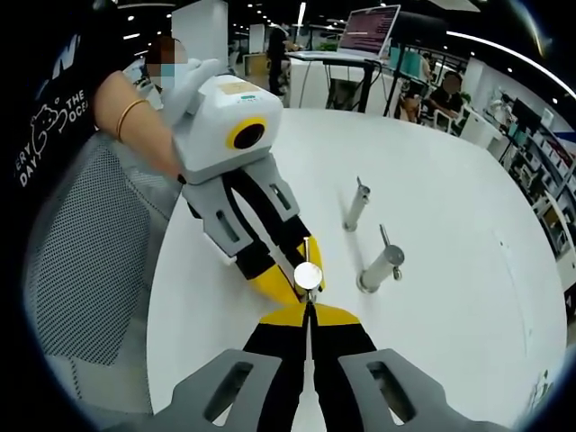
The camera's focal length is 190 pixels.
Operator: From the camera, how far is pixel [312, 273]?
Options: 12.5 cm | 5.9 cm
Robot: 12.5 cm
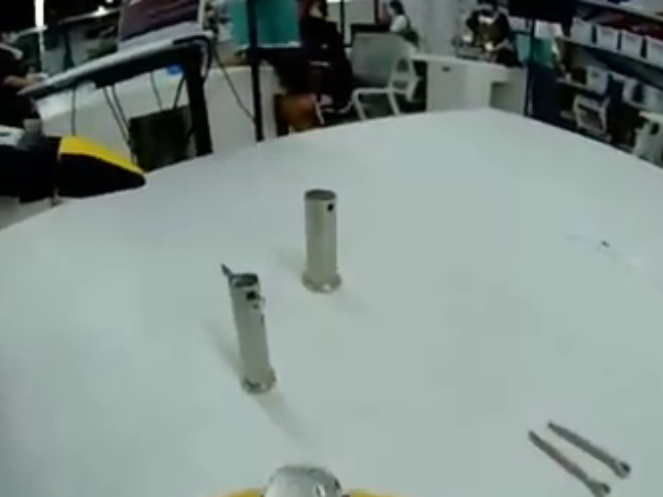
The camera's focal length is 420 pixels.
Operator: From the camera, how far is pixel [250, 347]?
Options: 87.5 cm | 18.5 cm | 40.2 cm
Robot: 18.5 cm
